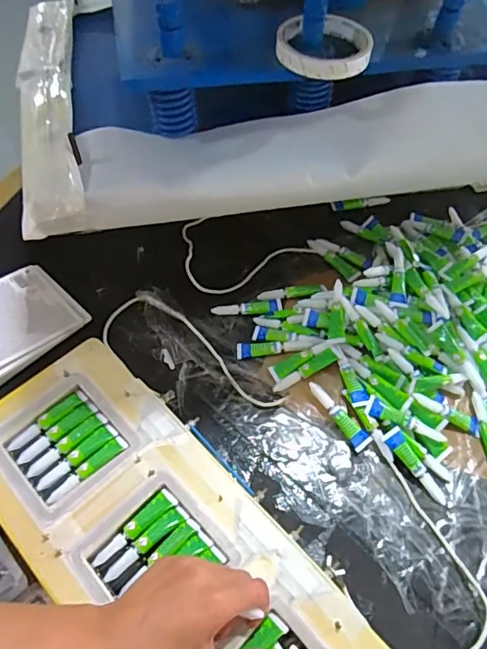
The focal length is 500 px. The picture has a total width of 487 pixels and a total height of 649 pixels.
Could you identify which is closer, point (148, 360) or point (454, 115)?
point (454, 115)

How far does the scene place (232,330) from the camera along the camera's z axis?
58.1cm

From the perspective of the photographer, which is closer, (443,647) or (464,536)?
(443,647)

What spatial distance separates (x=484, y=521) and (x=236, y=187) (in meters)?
0.401

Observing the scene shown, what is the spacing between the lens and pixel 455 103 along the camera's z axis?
0.486 meters

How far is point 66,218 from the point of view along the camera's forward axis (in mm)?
484

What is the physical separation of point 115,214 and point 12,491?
274 mm

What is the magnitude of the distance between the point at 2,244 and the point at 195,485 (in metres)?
0.410

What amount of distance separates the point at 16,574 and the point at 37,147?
40.1 cm

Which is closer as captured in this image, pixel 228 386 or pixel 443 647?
pixel 443 647

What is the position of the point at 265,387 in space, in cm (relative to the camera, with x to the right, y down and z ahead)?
(2.4, 6.8, 53.7)

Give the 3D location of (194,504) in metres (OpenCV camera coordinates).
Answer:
(-0.043, 0.158, 0.438)

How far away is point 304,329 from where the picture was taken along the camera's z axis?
1.844 feet

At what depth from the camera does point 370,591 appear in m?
0.442

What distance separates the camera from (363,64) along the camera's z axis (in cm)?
46.0

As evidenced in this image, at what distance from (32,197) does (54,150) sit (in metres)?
0.056

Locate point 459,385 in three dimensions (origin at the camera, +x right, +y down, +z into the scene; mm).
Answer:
(230, 65, 529)

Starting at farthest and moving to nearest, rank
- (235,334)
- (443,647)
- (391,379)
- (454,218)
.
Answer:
(454,218) → (235,334) → (391,379) → (443,647)

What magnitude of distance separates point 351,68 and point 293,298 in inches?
9.78

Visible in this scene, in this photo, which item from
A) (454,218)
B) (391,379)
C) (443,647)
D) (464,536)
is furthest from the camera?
(454,218)

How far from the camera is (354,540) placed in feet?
1.522

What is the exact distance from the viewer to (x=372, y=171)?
1.659ft

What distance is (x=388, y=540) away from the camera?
0.464 meters
